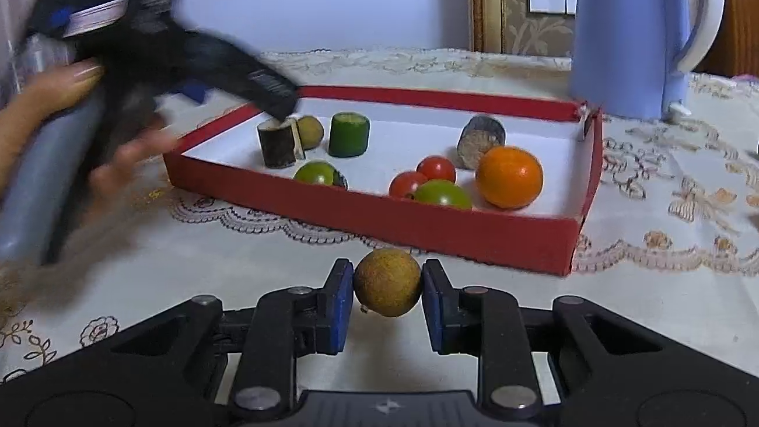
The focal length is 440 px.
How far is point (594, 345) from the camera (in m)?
0.067
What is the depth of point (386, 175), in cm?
32.9
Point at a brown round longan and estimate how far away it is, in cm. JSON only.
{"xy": [387, 282], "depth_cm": 12.9}
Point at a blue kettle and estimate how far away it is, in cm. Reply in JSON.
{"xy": [643, 10], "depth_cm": 37.0}
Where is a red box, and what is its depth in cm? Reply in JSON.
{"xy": [392, 214], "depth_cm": 23.8}
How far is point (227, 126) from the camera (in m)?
0.393
